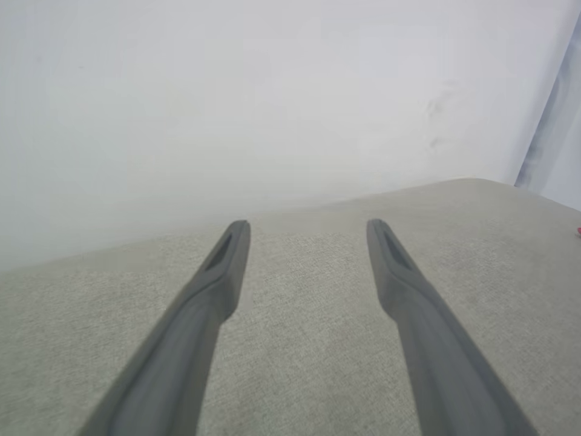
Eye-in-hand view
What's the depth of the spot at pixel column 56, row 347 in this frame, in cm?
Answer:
Close to 21.9 centimetres.
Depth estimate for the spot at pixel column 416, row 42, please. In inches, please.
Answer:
Depth: 23.0 inches.
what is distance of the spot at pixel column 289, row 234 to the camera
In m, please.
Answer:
0.359 metres, roughly.
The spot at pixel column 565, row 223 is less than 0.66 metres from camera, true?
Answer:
yes
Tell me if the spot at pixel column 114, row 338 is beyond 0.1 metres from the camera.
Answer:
yes
